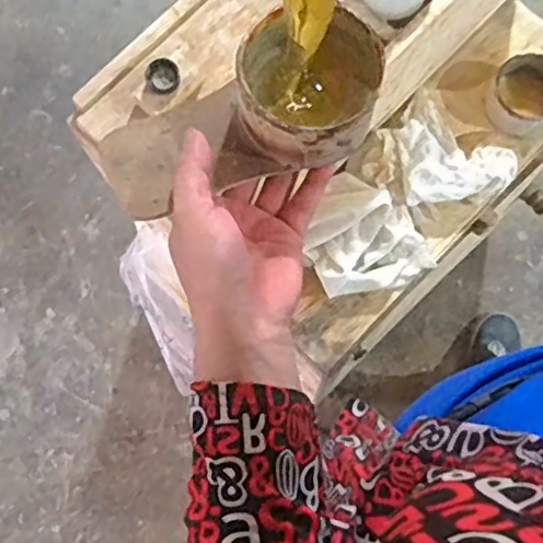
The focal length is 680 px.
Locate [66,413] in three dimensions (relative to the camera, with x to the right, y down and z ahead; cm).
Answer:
(-39.3, 27.2, 130.2)

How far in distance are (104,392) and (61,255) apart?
0.292 m

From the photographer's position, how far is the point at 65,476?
1.280 metres

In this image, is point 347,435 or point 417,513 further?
point 347,435

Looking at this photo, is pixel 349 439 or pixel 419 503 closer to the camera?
pixel 419 503

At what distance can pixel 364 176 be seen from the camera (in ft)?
2.610

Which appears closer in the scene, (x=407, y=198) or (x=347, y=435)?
(x=347, y=435)

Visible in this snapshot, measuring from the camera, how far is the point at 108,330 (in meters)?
1.349

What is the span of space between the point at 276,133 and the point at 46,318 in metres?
1.086

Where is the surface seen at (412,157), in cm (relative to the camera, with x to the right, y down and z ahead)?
(16.0, -13.0, 78.3)

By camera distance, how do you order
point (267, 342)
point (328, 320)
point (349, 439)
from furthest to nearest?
point (328, 320) > point (349, 439) > point (267, 342)

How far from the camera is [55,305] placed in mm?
1353

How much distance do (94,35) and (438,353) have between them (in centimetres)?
98.3

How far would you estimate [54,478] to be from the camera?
1278 millimetres

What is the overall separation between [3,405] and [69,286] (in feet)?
0.854

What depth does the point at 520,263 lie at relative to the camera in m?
1.379

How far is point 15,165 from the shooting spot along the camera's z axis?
4.651 ft

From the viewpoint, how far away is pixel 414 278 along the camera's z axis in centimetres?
78.5

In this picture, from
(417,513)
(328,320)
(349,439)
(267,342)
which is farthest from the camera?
(328,320)

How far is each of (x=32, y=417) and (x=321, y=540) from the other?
106.7 centimetres

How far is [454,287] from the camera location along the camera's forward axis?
1368 millimetres

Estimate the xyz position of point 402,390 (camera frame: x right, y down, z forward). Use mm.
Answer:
(251, 229, 1321)

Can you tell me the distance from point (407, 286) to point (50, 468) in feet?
2.746
